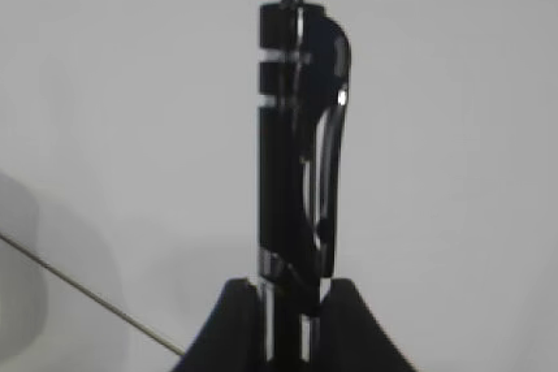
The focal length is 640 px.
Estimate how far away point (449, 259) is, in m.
0.35
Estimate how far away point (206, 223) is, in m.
0.35
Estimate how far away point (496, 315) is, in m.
0.33
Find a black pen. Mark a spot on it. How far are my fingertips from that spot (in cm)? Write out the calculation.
Where the fingertips would meet: at (284, 297), depth ~ 12.1 cm
Black pen: at (305, 68), depth ~ 10.5 cm
Forward = object depth - fingertip depth = 10.5 - 12.1 = -1.6 cm
Right of the fingertips ~ 0.3 cm
Down from the fingertips ~ -4.1 cm
Distance = sqrt(forward**2 + right**2 + down**2) = sqrt((-1.6)**2 + 0.3**2 + (-4.1)**2) = 4.4 cm
